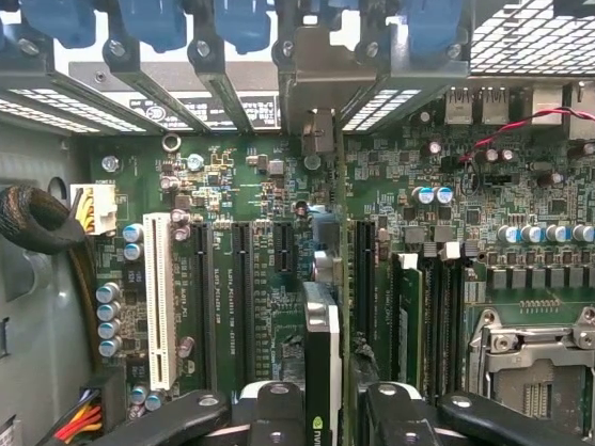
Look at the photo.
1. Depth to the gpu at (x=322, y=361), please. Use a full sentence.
Along the camera's viewing axis, the gpu at (x=322, y=361) is 13 centimeters out.
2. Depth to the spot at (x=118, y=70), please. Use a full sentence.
Along the camera's viewing axis, the spot at (x=118, y=70) is 10 centimeters out.
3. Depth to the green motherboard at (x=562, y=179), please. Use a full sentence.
Along the camera's viewing axis, the green motherboard at (x=562, y=179) is 22 centimeters out.
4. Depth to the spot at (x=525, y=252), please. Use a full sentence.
Along the camera's viewing axis, the spot at (x=525, y=252) is 22 centimeters out.
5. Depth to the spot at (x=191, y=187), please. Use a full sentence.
Along the camera's viewing axis, the spot at (x=191, y=187) is 21 centimeters out.
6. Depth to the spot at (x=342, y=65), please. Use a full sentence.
Along the camera's viewing axis, the spot at (x=342, y=65) is 11 centimeters out.
